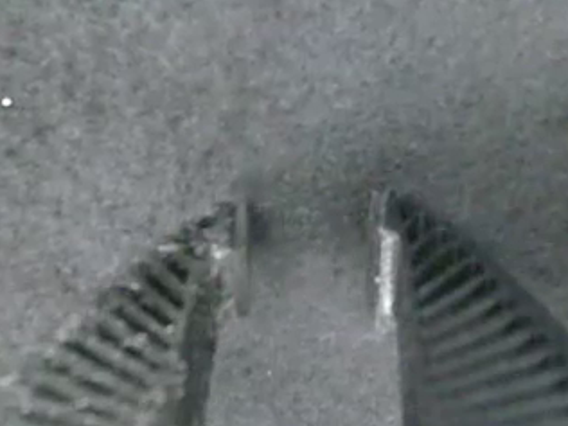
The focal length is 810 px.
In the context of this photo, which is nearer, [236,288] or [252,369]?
[236,288]

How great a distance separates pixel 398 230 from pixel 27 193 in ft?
0.185

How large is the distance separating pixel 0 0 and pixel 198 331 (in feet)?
0.170

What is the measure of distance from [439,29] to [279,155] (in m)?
0.030

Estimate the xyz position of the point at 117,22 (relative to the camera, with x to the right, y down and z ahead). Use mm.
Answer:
(-23, -26, 111)

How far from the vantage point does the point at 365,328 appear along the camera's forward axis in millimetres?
138

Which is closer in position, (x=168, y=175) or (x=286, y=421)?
(x=168, y=175)

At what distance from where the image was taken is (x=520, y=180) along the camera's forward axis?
0.122 metres

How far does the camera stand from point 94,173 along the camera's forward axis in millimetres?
124

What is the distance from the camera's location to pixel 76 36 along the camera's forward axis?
4.42 inches

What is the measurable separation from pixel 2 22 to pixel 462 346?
2.91 inches

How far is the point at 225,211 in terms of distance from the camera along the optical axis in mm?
125

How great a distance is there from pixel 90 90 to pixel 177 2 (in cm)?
1.9

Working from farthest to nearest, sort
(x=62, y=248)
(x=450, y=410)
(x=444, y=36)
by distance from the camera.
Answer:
(x=62, y=248)
(x=444, y=36)
(x=450, y=410)

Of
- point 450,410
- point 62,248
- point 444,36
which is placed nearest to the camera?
point 450,410

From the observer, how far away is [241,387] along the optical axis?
0.145 metres

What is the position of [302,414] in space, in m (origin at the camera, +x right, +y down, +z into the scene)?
(0.003, 0.035, 0.148)

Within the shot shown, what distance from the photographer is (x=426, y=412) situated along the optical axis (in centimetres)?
9.0

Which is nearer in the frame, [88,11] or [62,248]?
[88,11]

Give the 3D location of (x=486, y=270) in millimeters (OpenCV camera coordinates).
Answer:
(26, 7, 107)

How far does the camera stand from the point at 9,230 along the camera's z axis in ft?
0.427

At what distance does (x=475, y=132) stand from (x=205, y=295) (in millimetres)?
45

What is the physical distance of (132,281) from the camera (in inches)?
4.24
